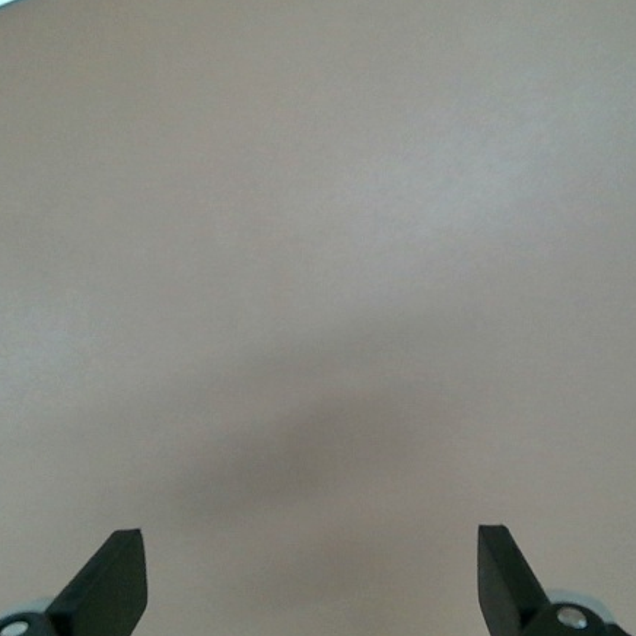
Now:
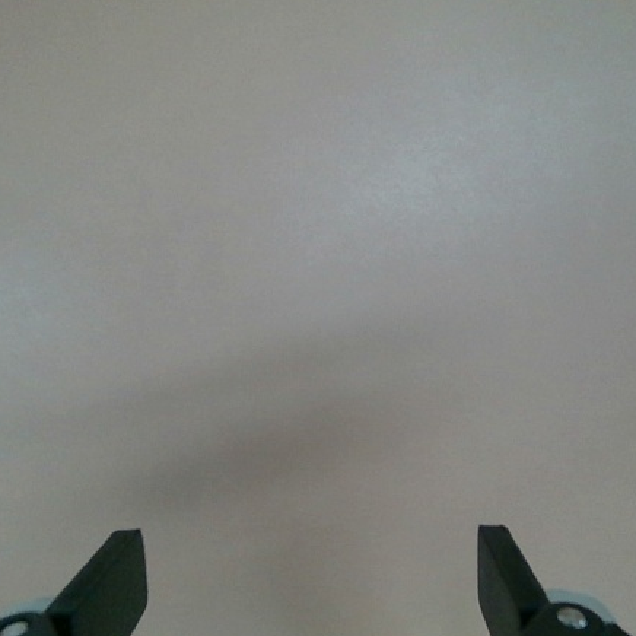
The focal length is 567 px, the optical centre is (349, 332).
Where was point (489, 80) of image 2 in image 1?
[574, 77]
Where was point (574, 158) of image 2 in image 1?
out of view
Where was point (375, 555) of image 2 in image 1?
[475, 607]
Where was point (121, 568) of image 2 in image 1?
on the gripper
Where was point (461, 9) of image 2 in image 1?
[538, 1]
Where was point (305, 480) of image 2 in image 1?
[393, 529]
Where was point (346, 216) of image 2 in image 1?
[423, 239]
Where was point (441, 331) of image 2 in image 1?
[535, 358]
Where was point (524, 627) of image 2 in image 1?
on the gripper
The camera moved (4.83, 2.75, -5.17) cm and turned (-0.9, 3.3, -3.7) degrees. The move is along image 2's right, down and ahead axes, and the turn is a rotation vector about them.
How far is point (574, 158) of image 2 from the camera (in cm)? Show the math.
Same point in image 1: out of view, so can't triangulate
Depth by eye: about 58.1 cm
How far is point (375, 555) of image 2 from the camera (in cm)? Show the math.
Same point in image 1: (475, 607)
Lens distortion: small
Without the rotation = (475, 607) rotated by (0.9, -3.3, 3.7) degrees = (423, 600)
Disparity in x = 423 - 375 = 48 px
Pixels from centre = 423 - 349 = 74 px
Depth = (focal length * move right - pixels from centre * move ahead) / disparity = (567 * 4.83 - 74 * (-5.17)) / 48 = (2738.61 - (-382.58)) / 48 = 3121.19 / 48 = 65.0 cm
